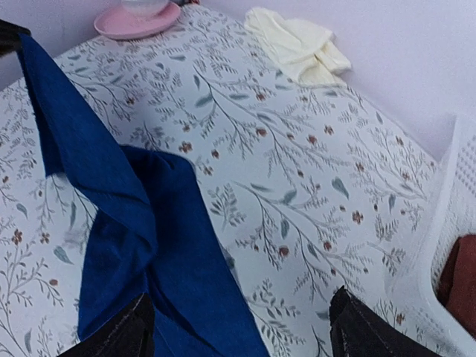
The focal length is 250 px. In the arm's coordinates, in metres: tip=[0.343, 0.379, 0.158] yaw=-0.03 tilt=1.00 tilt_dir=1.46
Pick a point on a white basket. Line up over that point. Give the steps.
White basket: at (448, 219)
Going straight down, the gripper lands at: (223, 312)
Error right in the image ≈ 0.352 m
Error up in the image ≈ 0.092 m
Image right, in the arm's axes = (cos(yaw), sin(yaw)) = (cos(-0.03), sin(-0.03)) = (1.000, -0.030)
Image up, in the arm's axes = (-sin(yaw), cos(yaw)) = (0.030, 1.000)
Move = error right × image right + error up × image up = 0.352 × (1.000, -0.030) + 0.092 × (0.030, 1.000) = (0.355, 0.081) m
Goal = tip + move = (0.343, 0.379) + (0.355, 0.081) = (0.698, 0.460) m
Length of the move = √(0.355² + 0.081²) = 0.364 m
Lined up before moving (within 0.02 m)? 0.364 ≥ 0.02, so no
